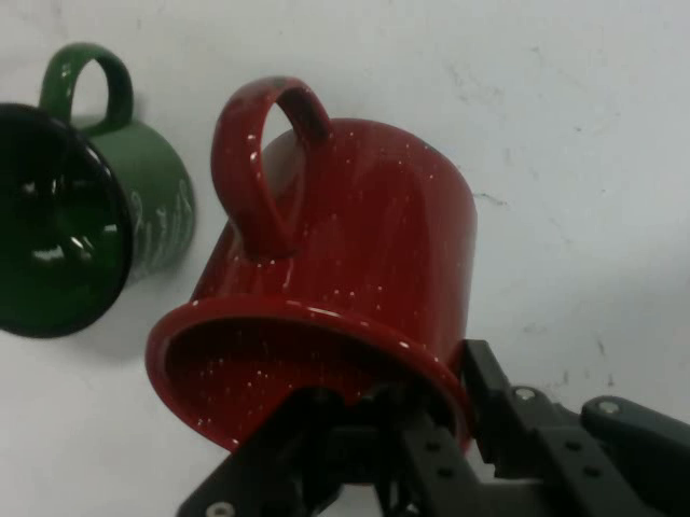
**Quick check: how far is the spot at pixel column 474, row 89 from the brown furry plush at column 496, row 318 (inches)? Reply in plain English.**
I don't see any brown furry plush in this image.

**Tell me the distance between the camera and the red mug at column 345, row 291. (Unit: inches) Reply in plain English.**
5.4 inches from the camera.

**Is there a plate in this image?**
Nope.

